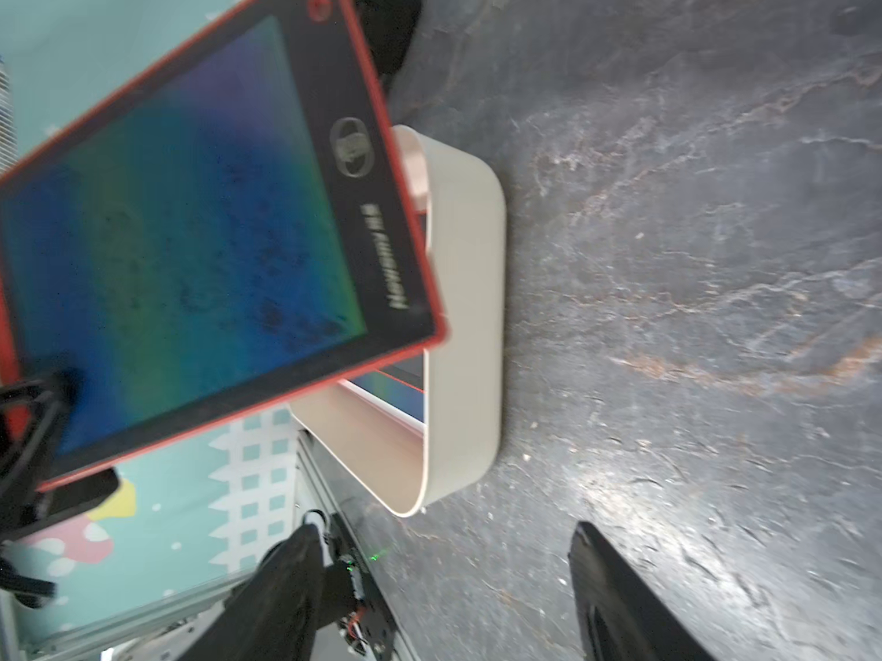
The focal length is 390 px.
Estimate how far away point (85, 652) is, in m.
0.635
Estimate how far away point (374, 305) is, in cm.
13.6
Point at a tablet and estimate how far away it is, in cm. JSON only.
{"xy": [201, 261], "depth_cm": 15.8}
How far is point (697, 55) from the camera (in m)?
0.182
